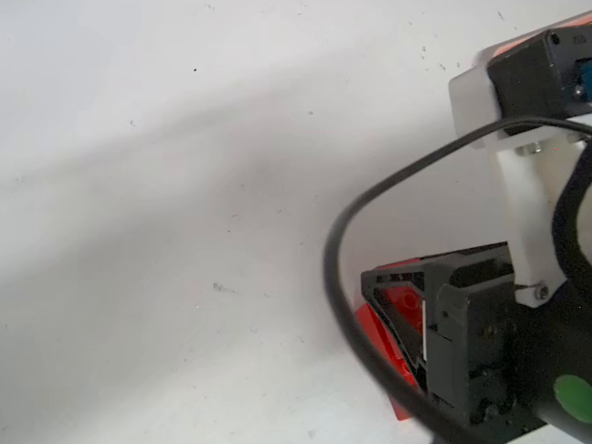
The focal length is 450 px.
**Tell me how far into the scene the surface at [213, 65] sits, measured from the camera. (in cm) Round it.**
Approximately 38 centimeters.

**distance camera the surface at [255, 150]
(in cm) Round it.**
Approximately 35 centimeters.

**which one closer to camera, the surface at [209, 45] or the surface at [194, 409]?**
The surface at [194, 409].

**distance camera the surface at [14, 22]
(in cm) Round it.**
Approximately 34 centimeters.

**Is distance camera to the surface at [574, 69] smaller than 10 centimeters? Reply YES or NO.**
NO.

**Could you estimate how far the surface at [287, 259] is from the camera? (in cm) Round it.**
Approximately 31 centimeters.

